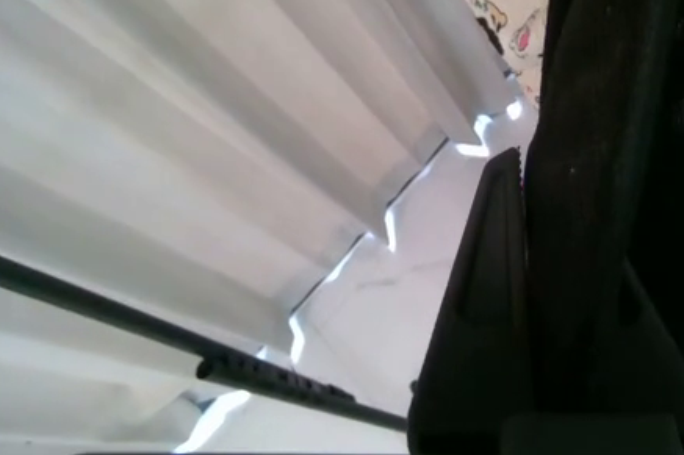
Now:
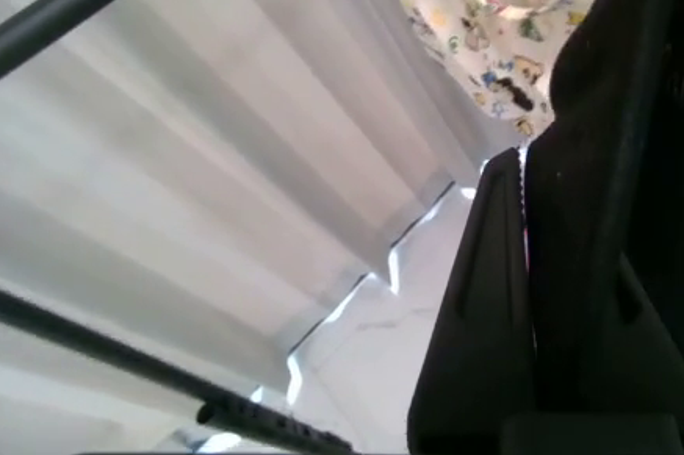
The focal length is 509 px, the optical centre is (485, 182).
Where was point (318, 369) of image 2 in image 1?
[320, 328]
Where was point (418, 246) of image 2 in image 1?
[415, 203]
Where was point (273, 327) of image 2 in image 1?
[273, 288]
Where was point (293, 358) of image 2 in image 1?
[295, 318]
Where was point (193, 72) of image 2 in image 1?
[172, 29]
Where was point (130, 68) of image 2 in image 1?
[105, 25]
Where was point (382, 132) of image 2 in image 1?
[373, 88]
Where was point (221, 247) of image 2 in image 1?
[215, 210]
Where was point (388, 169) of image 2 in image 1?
[381, 127]
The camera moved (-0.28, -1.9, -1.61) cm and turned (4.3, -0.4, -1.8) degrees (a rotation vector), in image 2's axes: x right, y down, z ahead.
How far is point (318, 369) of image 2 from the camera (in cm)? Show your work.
Match in image 1: (320, 328)
Lens distortion: small
With the camera's turn undone = (320, 328) rotated by (-4.3, 0.4, 1.8) degrees = (315, 365)
Shift in y = 365 - 369 = -4 px, too small to triangulate
Estimated depth: about 143.4 cm
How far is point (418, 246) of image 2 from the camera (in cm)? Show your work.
Match in image 1: (415, 203)
Lens distortion: small
With the camera's turn undone = (415, 203) rotated by (-4.3, 0.4, 1.8) degrees = (417, 239)
Shift in y = 239 - 246 = -7 px, too small to triangulate
Estimated depth: about 158.0 cm
